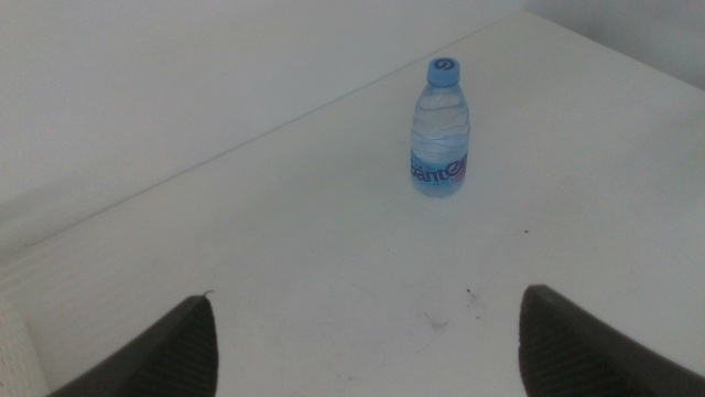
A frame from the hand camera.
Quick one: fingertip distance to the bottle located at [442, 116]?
About 41 cm.

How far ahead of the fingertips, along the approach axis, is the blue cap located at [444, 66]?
About 39 cm.

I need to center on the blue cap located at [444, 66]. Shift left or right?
Right.

